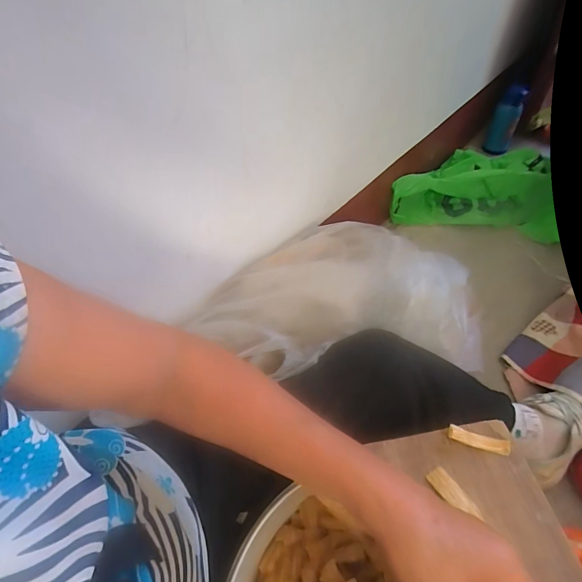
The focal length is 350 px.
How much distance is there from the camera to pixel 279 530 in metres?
0.410

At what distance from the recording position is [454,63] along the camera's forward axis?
2.939ft

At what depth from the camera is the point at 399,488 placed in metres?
0.241

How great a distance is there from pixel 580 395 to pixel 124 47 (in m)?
0.760

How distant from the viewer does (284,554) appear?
15.34 inches

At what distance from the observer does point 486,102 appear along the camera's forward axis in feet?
3.959

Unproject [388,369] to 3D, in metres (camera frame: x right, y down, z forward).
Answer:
(0.118, 0.095, 0.420)

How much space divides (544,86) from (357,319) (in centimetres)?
117.0

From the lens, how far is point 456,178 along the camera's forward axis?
3.141 feet

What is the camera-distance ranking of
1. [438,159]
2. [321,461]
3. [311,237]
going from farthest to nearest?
[438,159] > [311,237] > [321,461]

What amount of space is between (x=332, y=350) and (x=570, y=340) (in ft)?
1.824

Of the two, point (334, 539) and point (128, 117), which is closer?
point (128, 117)

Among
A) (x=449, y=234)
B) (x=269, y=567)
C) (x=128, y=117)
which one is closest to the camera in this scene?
(x=128, y=117)

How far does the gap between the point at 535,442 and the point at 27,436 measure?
2.147ft

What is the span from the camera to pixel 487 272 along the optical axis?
875 millimetres

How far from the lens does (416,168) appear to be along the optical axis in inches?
39.21

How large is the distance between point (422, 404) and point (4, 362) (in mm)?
376

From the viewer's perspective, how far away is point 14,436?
173 millimetres

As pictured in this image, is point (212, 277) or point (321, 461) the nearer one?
point (321, 461)

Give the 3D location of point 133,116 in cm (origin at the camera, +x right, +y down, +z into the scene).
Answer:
(-13.2, -14.6, 28.9)

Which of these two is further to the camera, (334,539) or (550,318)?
(550,318)

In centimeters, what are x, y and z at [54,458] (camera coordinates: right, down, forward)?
(-13.6, 9.6, 19.8)

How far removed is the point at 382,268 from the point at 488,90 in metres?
1.052
